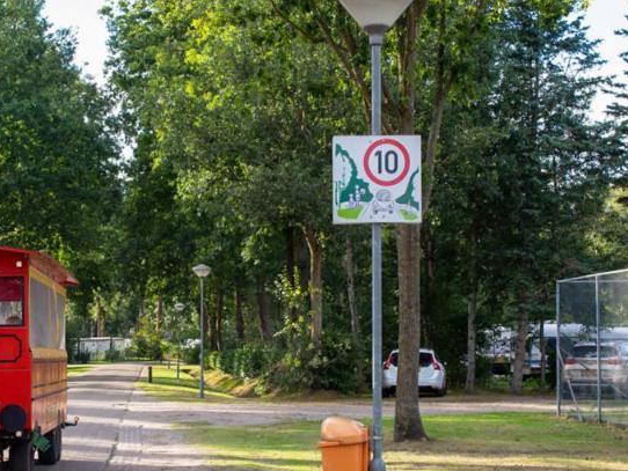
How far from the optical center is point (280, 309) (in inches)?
2273

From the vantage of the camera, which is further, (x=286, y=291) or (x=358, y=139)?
(x=286, y=291)

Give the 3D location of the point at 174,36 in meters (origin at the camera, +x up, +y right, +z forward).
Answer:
(6.43, -4.52, 39.60)

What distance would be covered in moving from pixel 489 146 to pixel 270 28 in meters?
18.4

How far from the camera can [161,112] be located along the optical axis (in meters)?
36.8

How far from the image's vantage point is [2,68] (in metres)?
43.4

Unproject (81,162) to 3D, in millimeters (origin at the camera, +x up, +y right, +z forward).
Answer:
(2691, -8491, 44233)

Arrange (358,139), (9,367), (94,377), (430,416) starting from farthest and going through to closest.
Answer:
(94,377) → (430,416) → (9,367) → (358,139)

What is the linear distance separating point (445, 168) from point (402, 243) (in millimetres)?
17527

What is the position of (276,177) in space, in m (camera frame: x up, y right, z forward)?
(1.60, -1.06, 34.11)

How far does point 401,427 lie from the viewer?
2030cm

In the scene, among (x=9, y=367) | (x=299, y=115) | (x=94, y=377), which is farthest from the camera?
(x=94, y=377)

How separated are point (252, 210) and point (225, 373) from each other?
17.1m

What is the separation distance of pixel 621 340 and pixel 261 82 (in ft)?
27.8

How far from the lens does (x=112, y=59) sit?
48263 mm

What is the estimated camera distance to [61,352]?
18.1 m

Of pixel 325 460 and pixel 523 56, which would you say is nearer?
pixel 325 460

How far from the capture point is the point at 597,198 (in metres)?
44.3

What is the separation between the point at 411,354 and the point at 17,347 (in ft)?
24.5

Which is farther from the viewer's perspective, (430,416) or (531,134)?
(531,134)

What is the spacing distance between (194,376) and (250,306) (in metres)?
10.5

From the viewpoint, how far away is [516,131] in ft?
136

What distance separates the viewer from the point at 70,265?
48.3 meters
